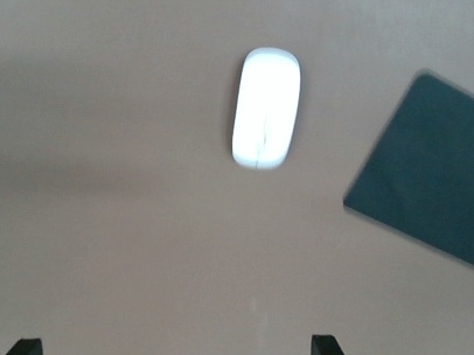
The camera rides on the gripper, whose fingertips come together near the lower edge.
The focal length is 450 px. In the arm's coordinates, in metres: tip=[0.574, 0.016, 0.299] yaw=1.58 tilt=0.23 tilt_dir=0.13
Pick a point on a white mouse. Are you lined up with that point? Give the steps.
White mouse: at (270, 78)
Where the gripper would land: (187, 139)
Gap right in the picture: about 0.081 m
Gap up in the picture: about 0.060 m
Picture right, in the arm's axes = (cos(yaw), sin(yaw)) = (cos(1.58), sin(1.58)) = (-0.009, 1.000)
Picture up, in the arm's axes = (-sin(yaw), cos(yaw)) = (-1.000, -0.009)
Move = gap right * picture right + gap up * picture up = 0.081 * (-0.009, 1.000) + 0.060 * (-1.000, -0.009) = (-0.061, 0.080) m
New position = tip + move = (0.574, 0.016) + (-0.061, 0.080) = (0.513, 0.096) m
Length of the move = sqrt((-0.061)^2 + 0.080^2) = 0.101 m
Lined up (within 0.02 m)? 0.101 >= 0.02, so no
